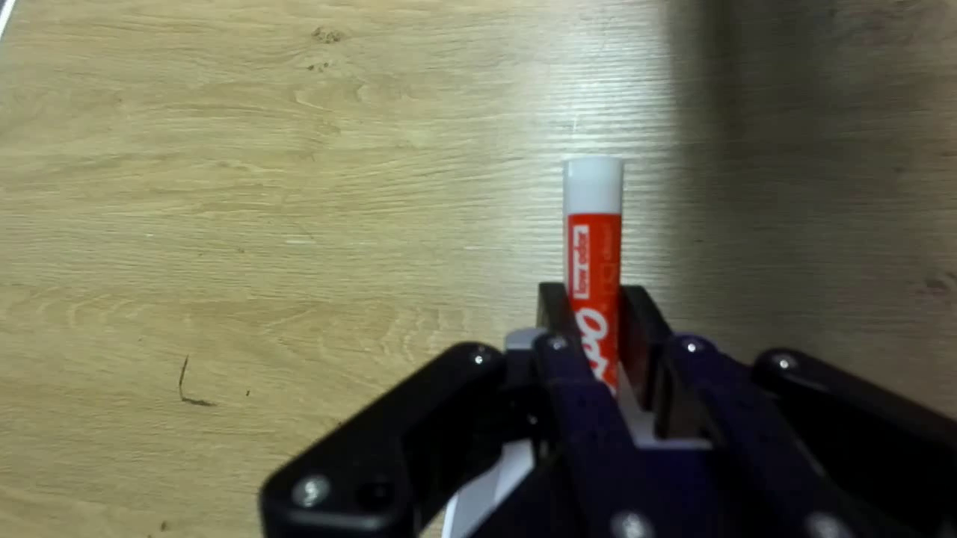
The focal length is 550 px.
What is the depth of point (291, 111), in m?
0.402
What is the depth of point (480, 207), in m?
0.344
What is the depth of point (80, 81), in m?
0.467
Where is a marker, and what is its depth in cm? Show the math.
Pixel: (593, 172)
Opposite edges: (565, 273), (619, 275)
Apparent span = sqrt((619 - 565)**2 + (275 - 273)**2) = 54 px
True span ~ 1.6 cm
Depth = focal length * true span / apparent span = 550 * 1.6 / 54 = 16.3 cm
